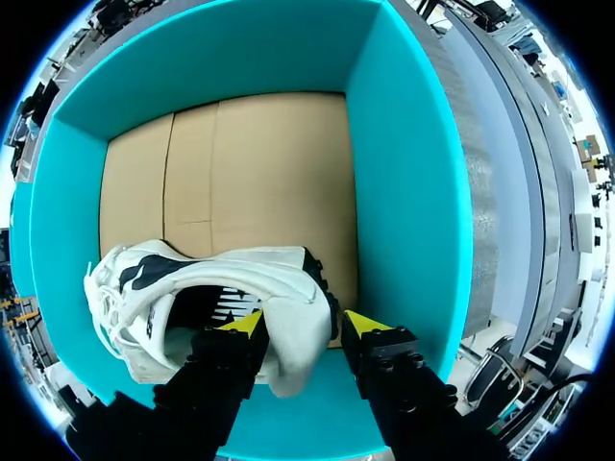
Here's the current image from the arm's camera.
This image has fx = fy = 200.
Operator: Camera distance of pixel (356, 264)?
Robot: 192 millimetres.
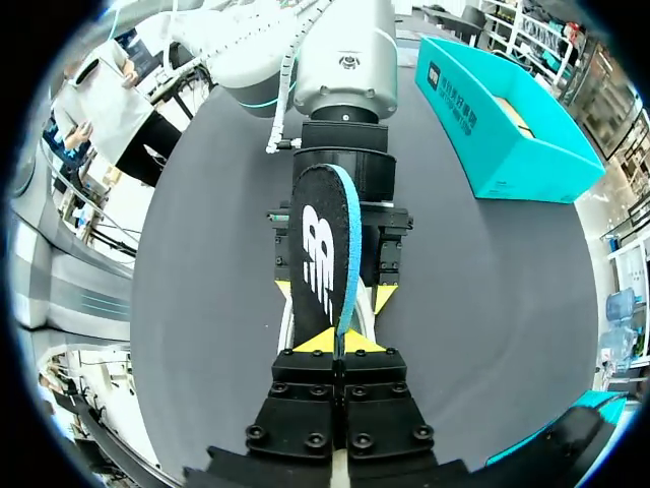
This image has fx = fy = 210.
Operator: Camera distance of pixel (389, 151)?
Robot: 309 millimetres.
